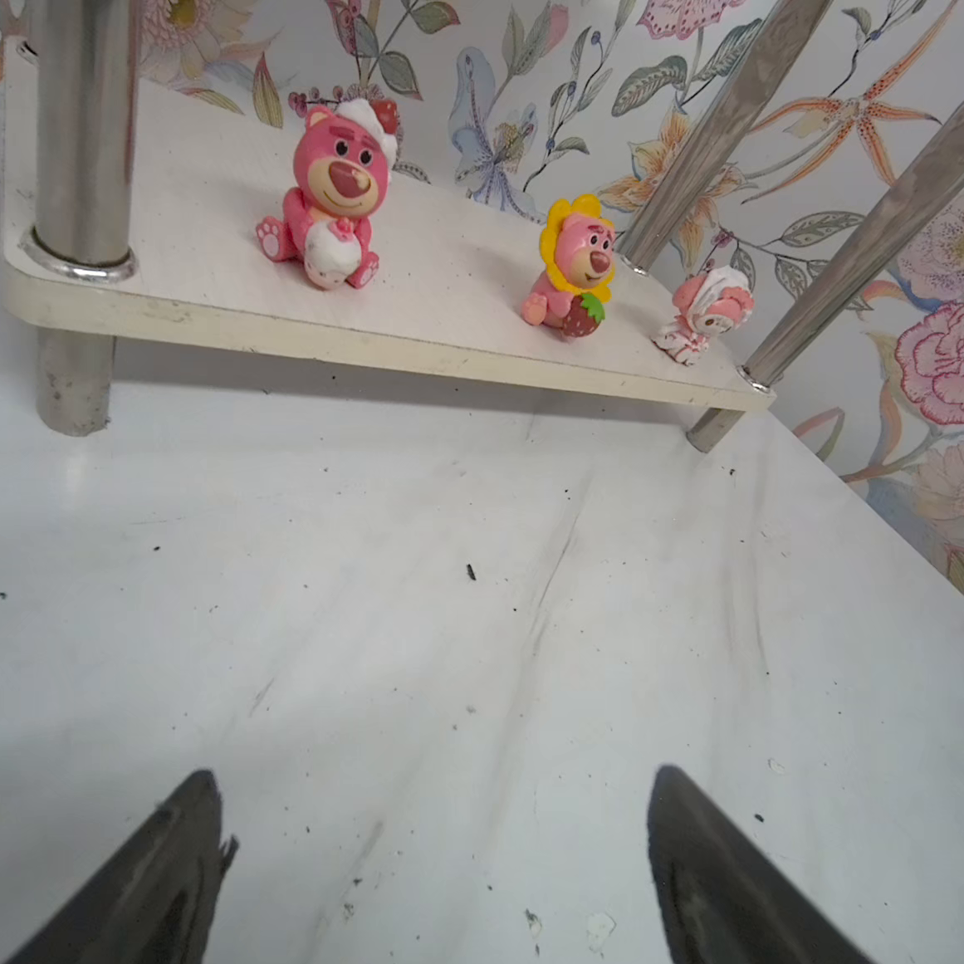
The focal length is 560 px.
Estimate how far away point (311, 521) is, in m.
0.237
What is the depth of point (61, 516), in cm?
18.9
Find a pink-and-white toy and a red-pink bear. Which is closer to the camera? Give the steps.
Pink-and-white toy: at (714, 302), depth ≈ 36.0 cm
Red-pink bear: at (343, 160), depth ≈ 20.9 cm
Compare the depths: 20.9 < 36.0
Closer: red-pink bear
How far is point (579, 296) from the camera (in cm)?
29.8
